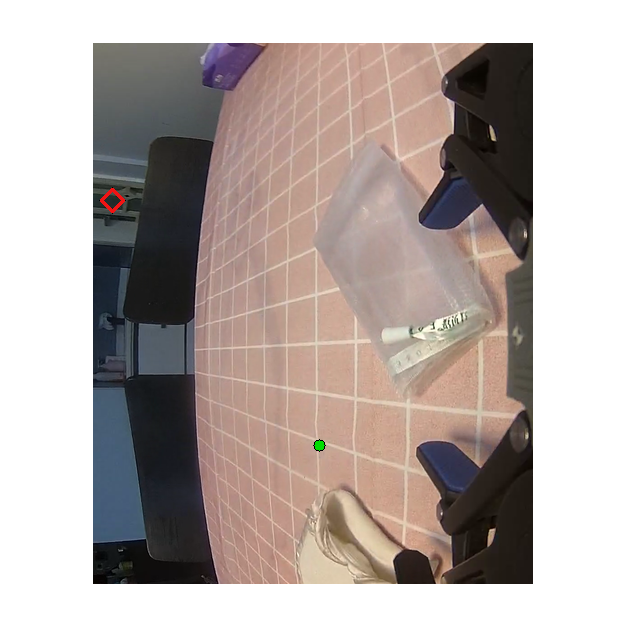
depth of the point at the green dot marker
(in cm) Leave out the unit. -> 24.8
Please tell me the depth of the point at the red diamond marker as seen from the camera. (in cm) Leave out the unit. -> 133.0
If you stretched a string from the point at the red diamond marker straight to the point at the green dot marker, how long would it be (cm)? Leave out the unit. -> 158.1
